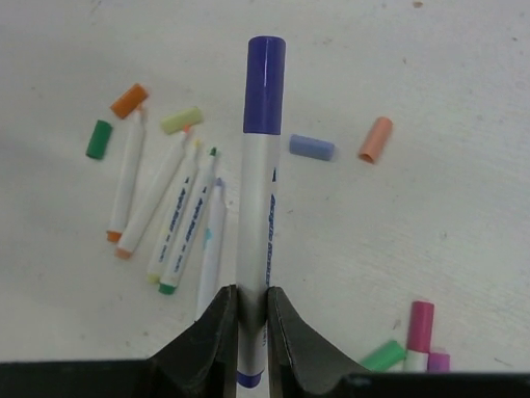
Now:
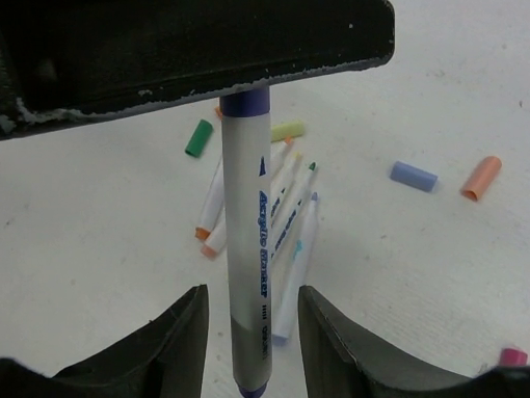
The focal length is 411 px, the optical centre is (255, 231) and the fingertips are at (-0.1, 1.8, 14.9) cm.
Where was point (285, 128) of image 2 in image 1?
[182, 116]
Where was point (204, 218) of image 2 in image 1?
[114, 220]
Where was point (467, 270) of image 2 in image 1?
[372, 232]
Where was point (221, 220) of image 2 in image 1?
[132, 218]
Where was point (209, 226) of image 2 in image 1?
[120, 226]
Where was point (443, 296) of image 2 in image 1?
[352, 261]
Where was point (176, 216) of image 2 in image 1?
[86, 222]
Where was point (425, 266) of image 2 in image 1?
[333, 234]
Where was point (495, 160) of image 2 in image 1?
[385, 120]
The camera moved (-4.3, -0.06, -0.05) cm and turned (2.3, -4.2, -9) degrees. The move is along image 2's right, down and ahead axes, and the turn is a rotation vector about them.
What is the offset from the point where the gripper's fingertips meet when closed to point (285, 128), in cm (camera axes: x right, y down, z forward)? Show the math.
Match in image 1: (182, 116)
Lens distortion: small
Corrected for the turn = (182, 116) rotated by (-2.3, 4.2, 9) degrees = (230, 127)
Disparity in x = 230 - 285 = -55 px
Pixels from centre = 230 - 255 = -25 px
Depth = (focal length * move right - pixels from centre * move ahead) / disparity = (411 * (-4.3) - (-25) * (-0.05)) / (-55) = (-1767.3 - 1.25) / (-55) = -1768.55 / (-55) = 32.2 cm
Right of the camera = (x - centre x) * depth / focal length = (285 - 255) * 32.2 / 411 = 2.4 cm
Down from the camera = (y - centre y) * depth / focal length = (128 - 231) * 32.2 / 411 = -8.1 cm
From the fingertips = (right, down, depth) - fingertips = (2.4, -8.1, 32.2) - (-0.1, 1.8, 14.9) = (2.5, -9.9, 17.3) cm
If I closed now, would that point be between the fingertips? no
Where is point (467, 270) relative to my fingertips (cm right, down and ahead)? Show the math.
Match in image 1: (372, 232)
Lens distortion: small
Corrected for the turn = (372, 232) rotated by (-2.3, 4.2, 9) degrees = (402, 270)
Disparity in x = 402 - 467 = -65 px
Pixels from centre = 402 - 255 = 147 px
Depth = (focal length * move right - pixels from centre * move ahead) / disparity = (411 * (-4.3) - 147 * (-0.05)) / (-65) = (-1767.3 - (-7.35)) / (-65) = -1759.95 / (-65) = 27.1 cm
Right of the camera = (x - centre x) * depth / focal length = (467 - 255) * 27.1 / 411 = 14.0 cm
Down from the camera = (y - centre y) * depth / focal length = (270 - 231) * 27.1 / 411 = 2.6 cm
From the fingertips = (right, down, depth) - fingertips = (14.0, 2.6, 27.1) - (-0.1, 1.8, 14.9) = (14.1, 0.8, 12.2) cm
If I closed now, would that point be between the fingertips? no
